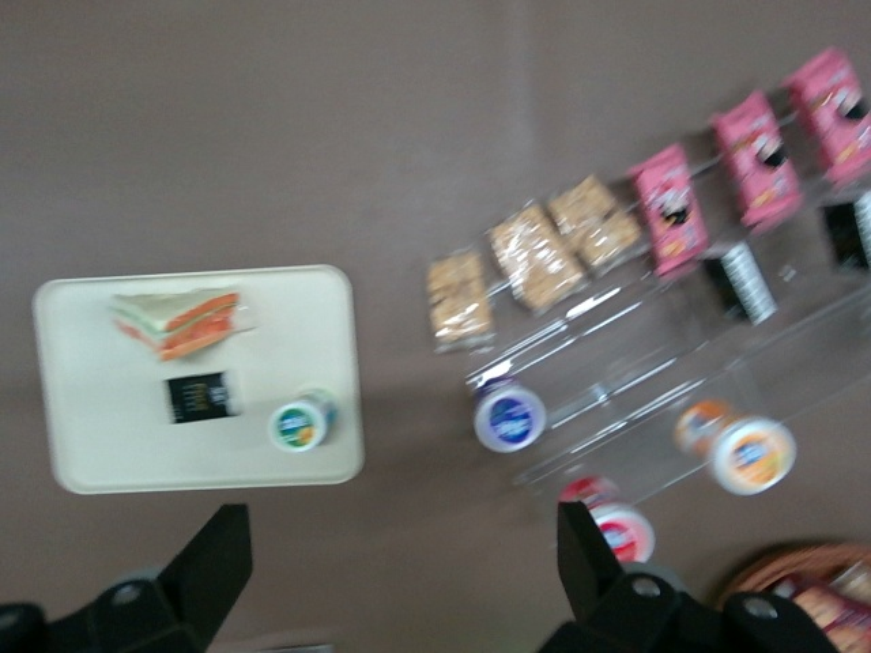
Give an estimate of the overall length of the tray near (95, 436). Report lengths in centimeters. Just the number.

39.0

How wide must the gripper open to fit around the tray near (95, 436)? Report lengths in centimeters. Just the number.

27.0

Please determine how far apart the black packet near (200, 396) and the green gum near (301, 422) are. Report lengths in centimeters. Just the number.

15.1

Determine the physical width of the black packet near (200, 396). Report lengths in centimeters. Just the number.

6.8

